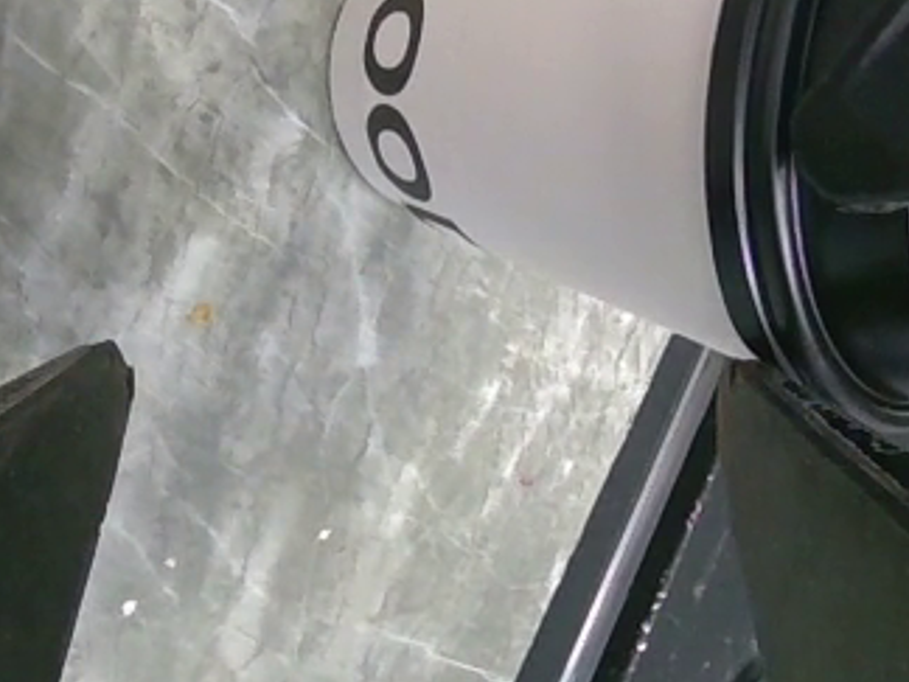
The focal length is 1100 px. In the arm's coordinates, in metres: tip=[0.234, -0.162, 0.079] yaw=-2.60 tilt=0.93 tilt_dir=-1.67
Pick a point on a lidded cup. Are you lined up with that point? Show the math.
Lidded cup: pixel (551, 136)
Spot straight below the gripper: (186, 286)
Error right in the picture ≈ 0.024 m
Error up in the picture ≈ 0.032 m
Picture right, in the arm's axes = (cos(yaw), sin(yaw)) = (cos(-2.60), sin(-2.60)) = (-0.857, -0.516)
Picture up, in the arm's axes = (-sin(yaw), cos(yaw)) = (0.516, -0.857)
Move = error right · picture right + error up · picture up = 0.024 · (-0.857, -0.516) + 0.032 · (0.516, -0.857) = (-0.004, -0.040) m
New position = tip + move = (0.234, -0.162) + (-0.004, -0.040) = (0.230, -0.202) m
Distance to move = √((-0.004)² + (-0.040)²) = 0.040 m
Lined up (within 0.02 m)? 0.040 ≥ 0.02, so no
